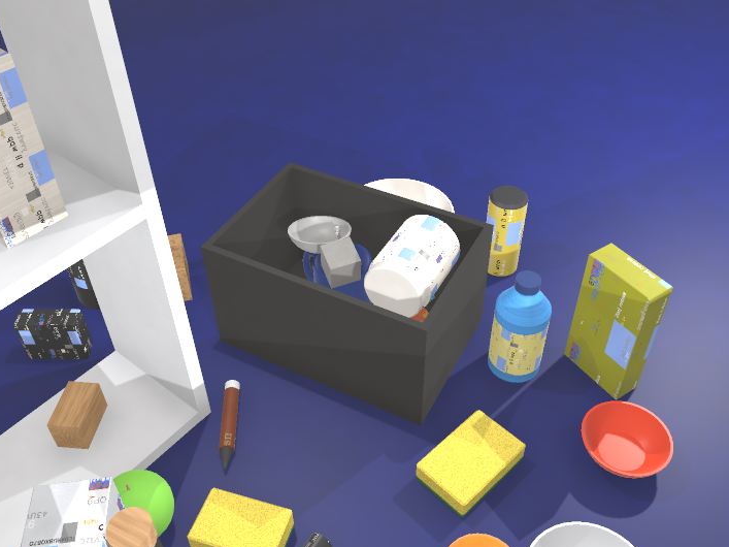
the can at (505, 228) camera depth - 104 cm
measured depth of the sponge at (469, 462) - 84 cm
the bowl at (627, 439) observed depth - 89 cm
distance from camera to the surface at (506, 250) - 106 cm
lens-to-box at (616, 319) distance - 88 cm
additional distance the surface at (297, 266) beyond the surface at (142, 246) - 38 cm
